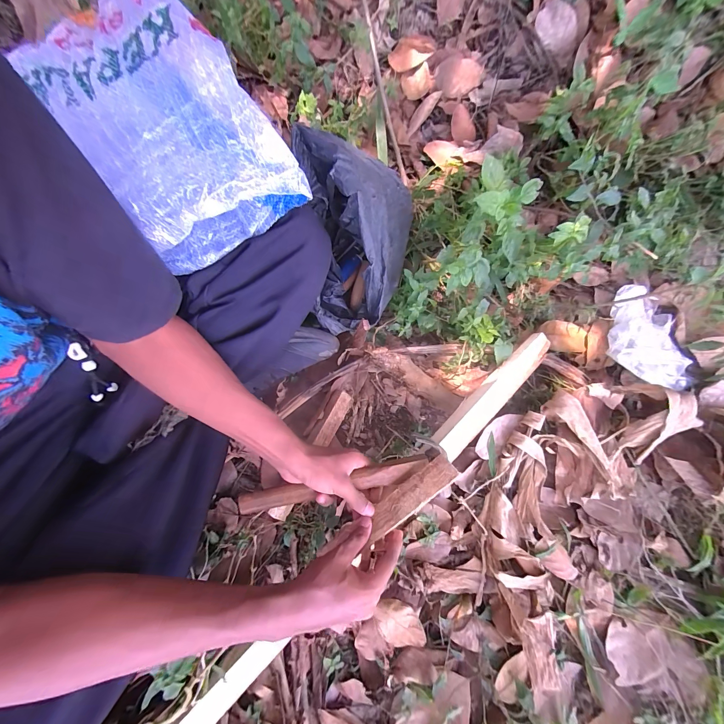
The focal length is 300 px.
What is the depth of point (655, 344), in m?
0.53
